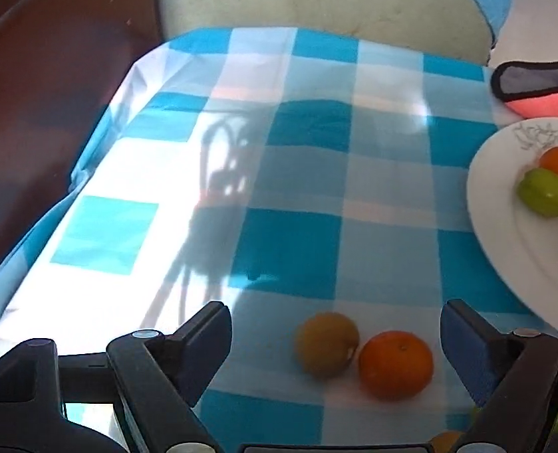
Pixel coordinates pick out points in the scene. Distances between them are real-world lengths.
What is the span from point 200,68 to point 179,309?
22.9 cm

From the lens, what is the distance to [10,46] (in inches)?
9.04

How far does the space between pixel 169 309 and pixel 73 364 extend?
0.16 metres

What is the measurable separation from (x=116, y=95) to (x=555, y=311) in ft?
1.10

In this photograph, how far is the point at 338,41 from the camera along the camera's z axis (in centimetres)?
40.7

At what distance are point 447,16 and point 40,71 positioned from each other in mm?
322

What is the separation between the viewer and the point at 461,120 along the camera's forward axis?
1.156 ft

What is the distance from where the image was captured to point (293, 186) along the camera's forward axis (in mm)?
305

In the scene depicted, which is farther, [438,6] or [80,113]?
[438,6]

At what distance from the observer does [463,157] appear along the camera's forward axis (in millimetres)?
325

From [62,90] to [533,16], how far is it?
128.6 cm

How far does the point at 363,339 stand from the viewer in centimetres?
23.6

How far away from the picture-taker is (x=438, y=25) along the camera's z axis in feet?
1.28

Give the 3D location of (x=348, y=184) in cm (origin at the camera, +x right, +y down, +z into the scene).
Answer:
(4.3, -2.6, 30.6)

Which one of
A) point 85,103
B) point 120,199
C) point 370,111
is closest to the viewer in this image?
point 120,199

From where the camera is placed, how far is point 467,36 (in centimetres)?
39.1

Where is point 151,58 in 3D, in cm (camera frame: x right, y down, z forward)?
(-11.0, -13.9, 39.4)

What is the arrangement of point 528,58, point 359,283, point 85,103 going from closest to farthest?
point 359,283, point 85,103, point 528,58

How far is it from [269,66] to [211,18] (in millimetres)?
91

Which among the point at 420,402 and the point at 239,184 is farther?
the point at 239,184

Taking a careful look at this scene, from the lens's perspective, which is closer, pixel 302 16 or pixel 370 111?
pixel 370 111

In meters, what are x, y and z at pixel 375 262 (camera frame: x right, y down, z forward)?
(0.052, 0.020, 0.267)

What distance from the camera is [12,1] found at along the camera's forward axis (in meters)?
0.22
